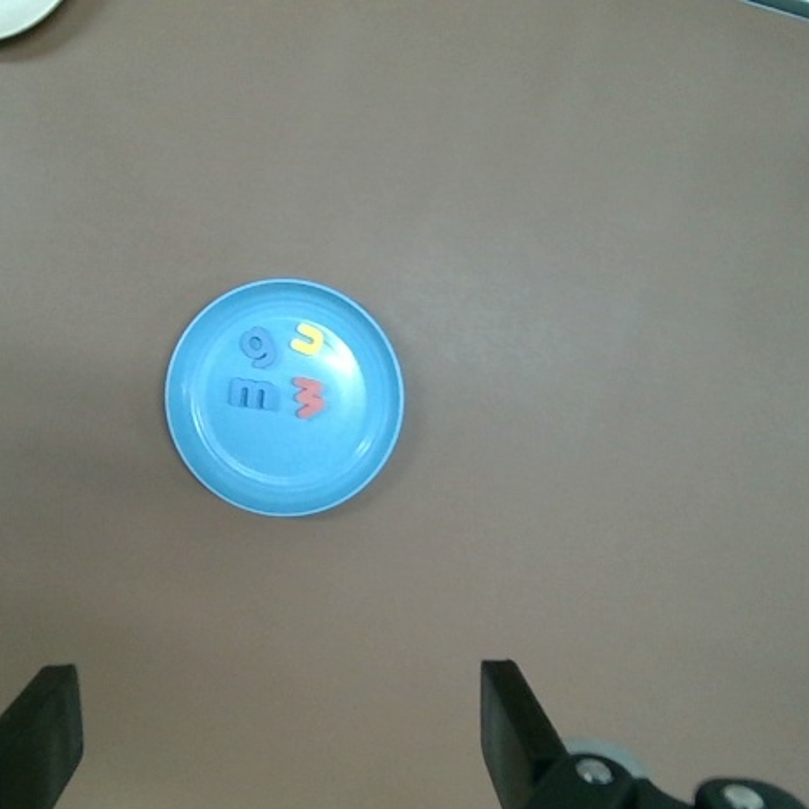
Is the blue plate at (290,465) less than 800 millimetres away from the gripper tips or not?
Answer:
yes
